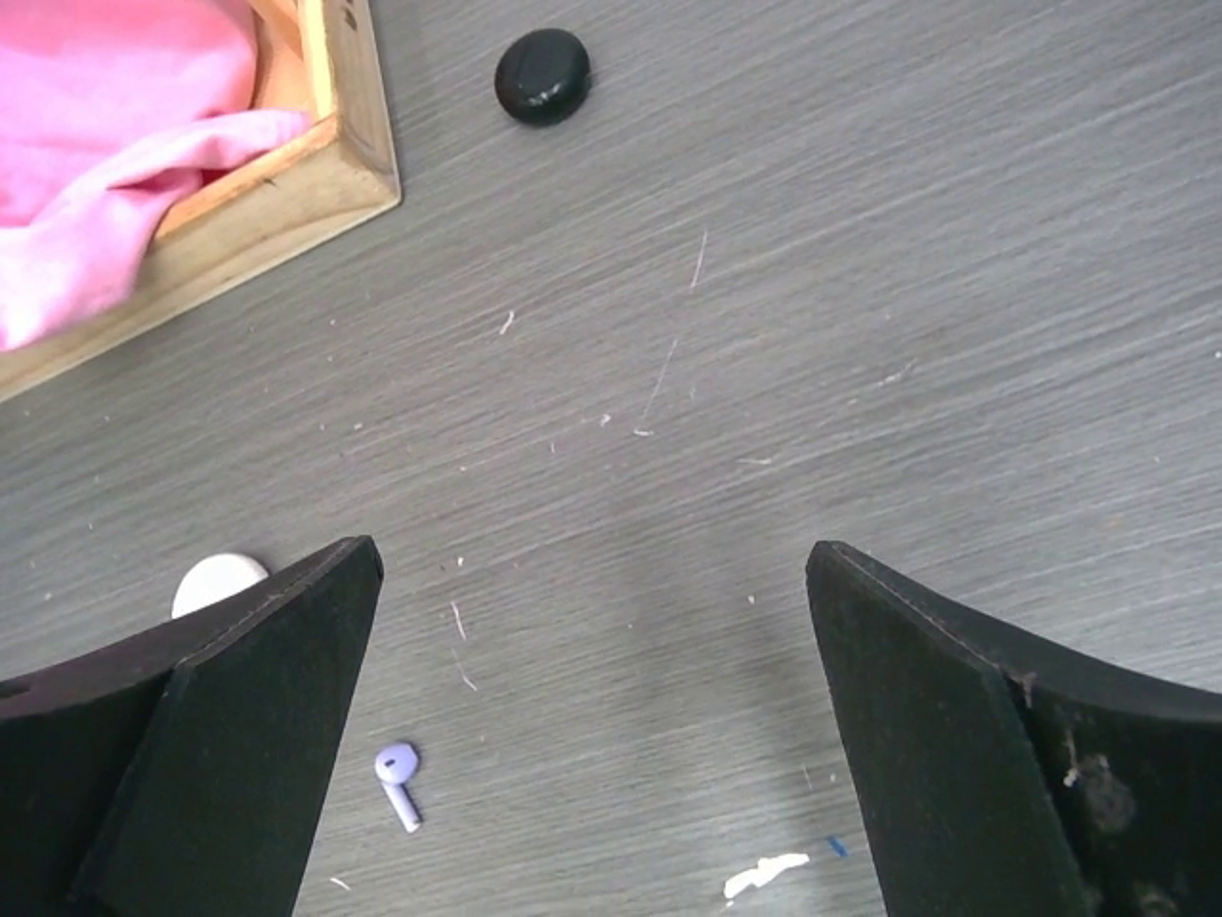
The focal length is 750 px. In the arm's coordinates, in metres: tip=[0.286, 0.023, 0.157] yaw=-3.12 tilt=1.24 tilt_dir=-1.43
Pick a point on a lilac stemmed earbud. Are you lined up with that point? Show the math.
Lilac stemmed earbud: pixel (398, 780)
Going straight down, the gripper lands at: (726, 639)
Gap right in the image ≈ -0.132 m
Gap up in the image ≈ -0.050 m
Image right, in the arm's axes = (cos(yaw), sin(yaw)) = (cos(-3.12), sin(-3.12)) = (-1.000, -0.022)
Image up, in the arm's axes = (-sin(yaw), cos(yaw)) = (0.022, -1.000)
Move = gap right × image right + gap up × image up = -0.132 × (-1.000, -0.022) + (-0.050) × (0.022, -1.000) = (0.131, 0.053) m
New position = tip + move = (0.286, 0.023) + (0.131, 0.053) = (0.417, 0.076) m
Distance to move = √(0.131² + 0.053²) = 0.141 m
Lined up (within 0.02 m)? 0.141 ≥ 0.02, so no
